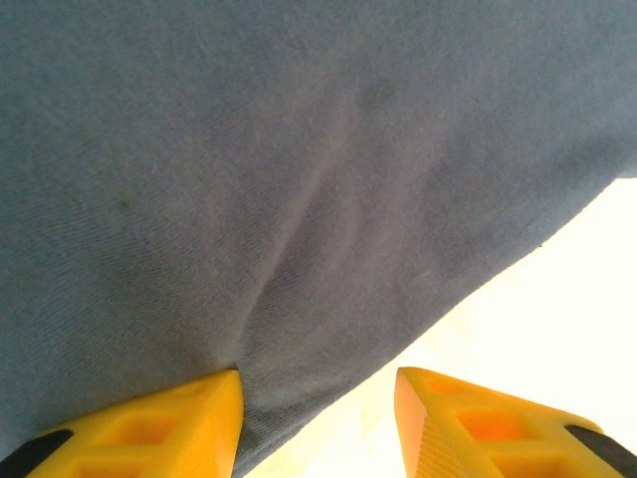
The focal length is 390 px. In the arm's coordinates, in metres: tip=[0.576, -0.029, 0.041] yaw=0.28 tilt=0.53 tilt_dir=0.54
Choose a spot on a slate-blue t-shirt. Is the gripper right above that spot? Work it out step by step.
Slate-blue t-shirt: pixel (299, 179)
Going straight down, the gripper lands at: (298, 368)
Offset right in the image ~ 0.001 m
Offset up in the image ~ 0.048 m
Image right, in the arm's axes = (cos(yaw), sin(yaw)) = (cos(0.28), sin(0.28)) = (0.961, 0.276)
Image up, in the arm's axes = (-sin(yaw), cos(yaw)) = (-0.276, 0.961)
Move = offset right * image right + offset up * image up = 0.001 * (0.961, 0.276) + 0.048 * (-0.276, 0.961) = (-0.012, 0.046) m
Goal = tip + move = (0.576, -0.029) + (-0.012, 0.046) = (0.564, 0.017) m
Distance to move = sqrt((-0.012)**2 + 0.046**2) = 0.048 m
Lined up (within 0.02 m)? 0.048 >= 0.02, so no
